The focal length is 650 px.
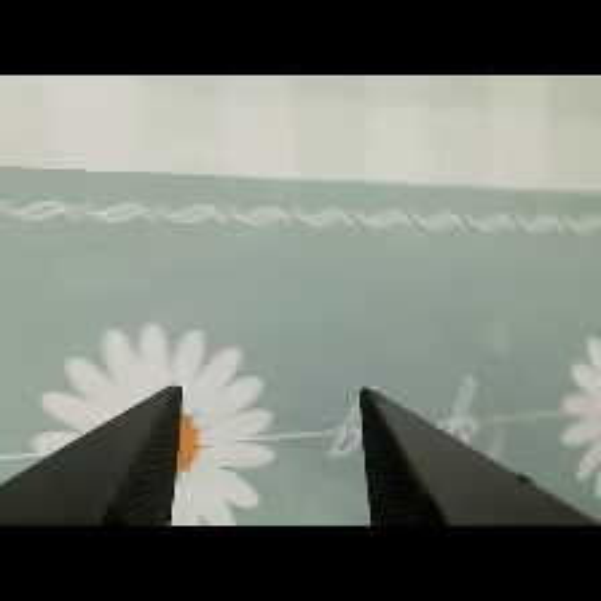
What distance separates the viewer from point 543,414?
40.1 cm

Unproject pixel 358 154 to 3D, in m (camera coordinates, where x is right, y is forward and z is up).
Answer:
(0.041, 0.338, 0.082)

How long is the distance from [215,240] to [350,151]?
8.6 cm

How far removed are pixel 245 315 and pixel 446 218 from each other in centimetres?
12.8

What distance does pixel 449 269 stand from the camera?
0.37 meters

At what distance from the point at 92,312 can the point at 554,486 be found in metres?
0.31

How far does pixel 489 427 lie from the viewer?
0.39m

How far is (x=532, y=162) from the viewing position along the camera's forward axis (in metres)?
0.38

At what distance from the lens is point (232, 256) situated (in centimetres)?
32.2

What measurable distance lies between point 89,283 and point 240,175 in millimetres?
89

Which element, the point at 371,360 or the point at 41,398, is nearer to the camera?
the point at 41,398

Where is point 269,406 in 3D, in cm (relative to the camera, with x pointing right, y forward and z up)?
(-0.5, 33.7, -5.0)

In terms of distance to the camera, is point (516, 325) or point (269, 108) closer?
point (269, 108)

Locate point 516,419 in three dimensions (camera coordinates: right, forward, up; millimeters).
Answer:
(145, 394, -67)

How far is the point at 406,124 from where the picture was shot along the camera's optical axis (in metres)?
0.34

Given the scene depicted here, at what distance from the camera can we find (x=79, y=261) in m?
0.30

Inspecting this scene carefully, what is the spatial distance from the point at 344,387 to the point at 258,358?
5.3 cm

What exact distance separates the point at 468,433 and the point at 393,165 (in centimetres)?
16.4

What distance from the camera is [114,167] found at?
298 mm

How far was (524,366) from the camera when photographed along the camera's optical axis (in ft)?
1.28

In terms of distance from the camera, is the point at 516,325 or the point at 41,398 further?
the point at 516,325
